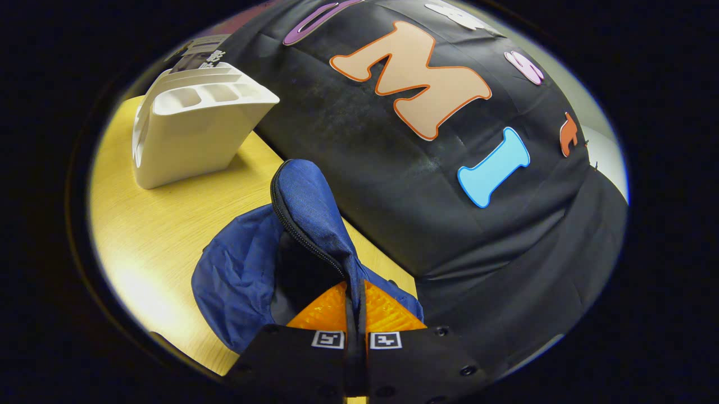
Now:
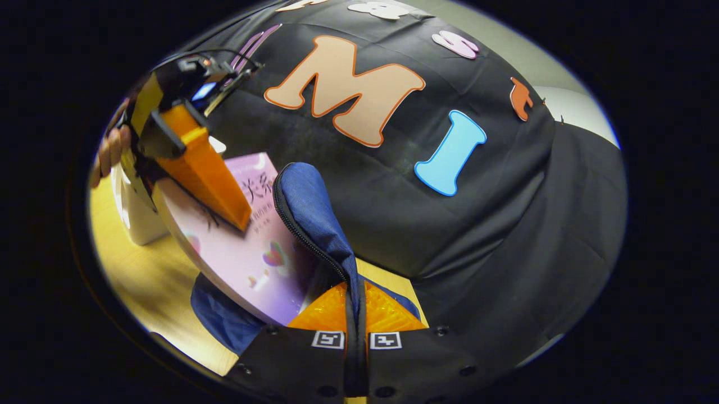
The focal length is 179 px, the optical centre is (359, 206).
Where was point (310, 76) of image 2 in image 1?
[383, 55]
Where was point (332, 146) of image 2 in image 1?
[385, 127]
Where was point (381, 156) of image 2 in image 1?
[430, 150]
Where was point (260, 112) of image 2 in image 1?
[319, 76]
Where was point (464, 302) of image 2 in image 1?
[453, 313]
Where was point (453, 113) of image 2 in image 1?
[507, 130]
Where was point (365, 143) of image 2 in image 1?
[420, 133]
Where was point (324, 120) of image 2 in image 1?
[385, 100]
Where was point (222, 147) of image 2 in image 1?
[274, 98]
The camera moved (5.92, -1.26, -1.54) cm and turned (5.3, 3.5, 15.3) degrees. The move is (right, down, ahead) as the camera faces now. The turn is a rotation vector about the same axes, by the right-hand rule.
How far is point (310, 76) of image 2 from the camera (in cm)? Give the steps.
In image 1: (383, 55)
Lens distortion: too large to triangulate
Estimated depth ≈ 35.5 cm
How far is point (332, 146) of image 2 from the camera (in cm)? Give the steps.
In image 1: (385, 127)
Lens distortion: too large to triangulate
Estimated depth ≈ 46.6 cm
